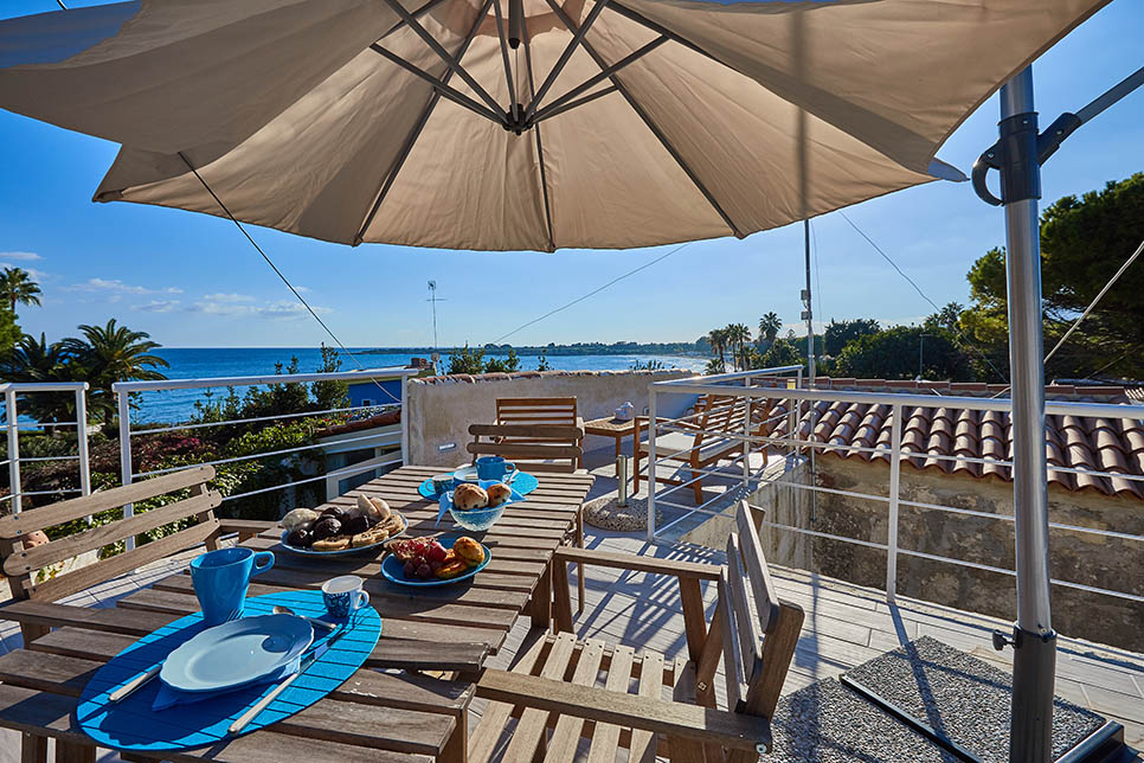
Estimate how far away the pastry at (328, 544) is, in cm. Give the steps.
Edges: (311, 546), (349, 543)
True size ≈ 10.2 cm
Size in the image = √((349 - 311)² + (546 - 543)²) = 38 px
Focal length ≈ 530 px
Depth = focal length × true size / size in the image = 530 × 10.2 / 38 = 142.3 cm
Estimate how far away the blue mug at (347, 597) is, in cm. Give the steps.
Edges: (325, 607), (366, 591)
True size ≈ 9.0 cm
Size in the image = √((366 - 325)² + (607 - 591)²) = 44 px
Depth = focal length × true size / size in the image = 530 × 9.0 / 44 = 108.4 cm
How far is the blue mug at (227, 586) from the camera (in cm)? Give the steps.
Edges: (190, 563), (274, 563)
True size ≈ 16.2 cm
Size in the image = 274 - 190 = 84 px
Depth = focal length × true size / size in the image = 530 × 16.2 / 84 = 102.2 cm
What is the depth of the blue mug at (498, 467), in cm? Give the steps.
Edges: (475, 467), (516, 469)
True size ≈ 16.2 cm
Size in the image = √((516 - 475)² + (469 - 467)²) = 41 px
Depth = focal length × true size / size in the image = 530 × 16.2 / 41 = 209.4 cm
